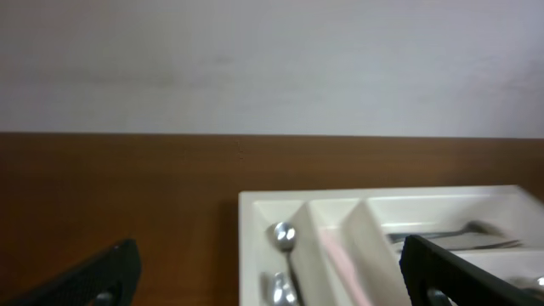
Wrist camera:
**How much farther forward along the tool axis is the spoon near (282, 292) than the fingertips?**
about 129 millimetres

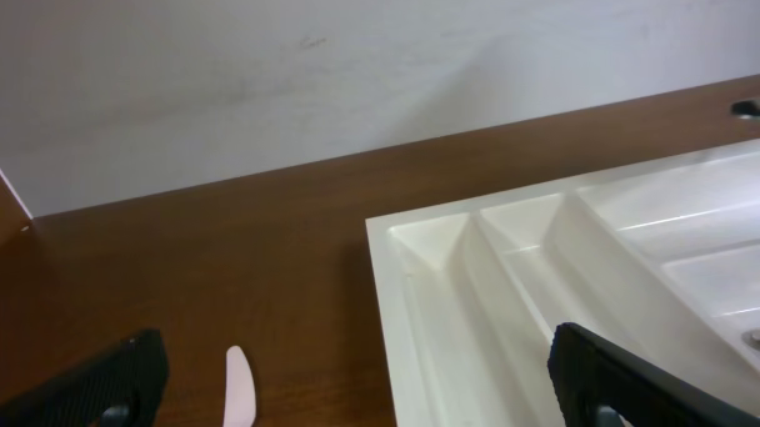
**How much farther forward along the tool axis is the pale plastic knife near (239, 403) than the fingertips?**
about 120 millimetres

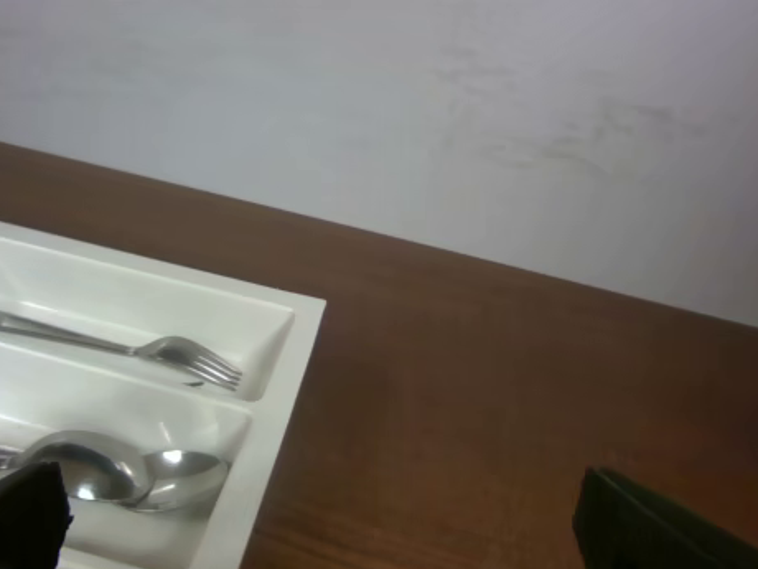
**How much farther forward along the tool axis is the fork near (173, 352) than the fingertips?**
about 244 millimetres

